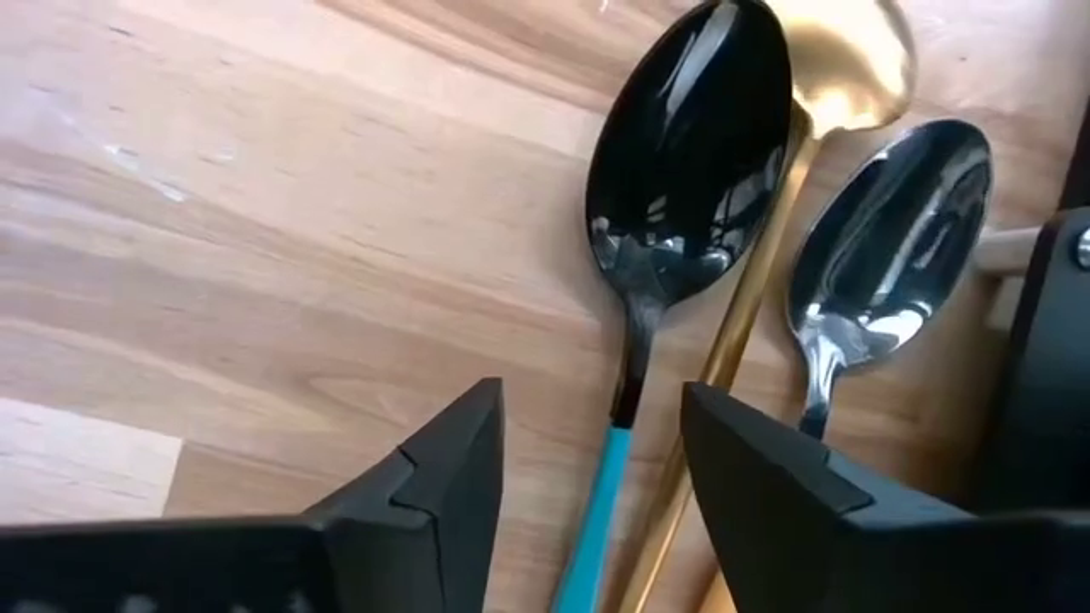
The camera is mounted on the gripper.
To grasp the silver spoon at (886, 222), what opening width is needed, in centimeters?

3.7 cm.

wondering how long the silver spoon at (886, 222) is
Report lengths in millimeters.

65 mm.

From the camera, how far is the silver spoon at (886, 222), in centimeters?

12.9 cm.

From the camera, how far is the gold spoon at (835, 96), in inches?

5.1 in.

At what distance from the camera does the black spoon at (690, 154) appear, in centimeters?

11.4 cm.

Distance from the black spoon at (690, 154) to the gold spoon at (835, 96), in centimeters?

4.4 cm.

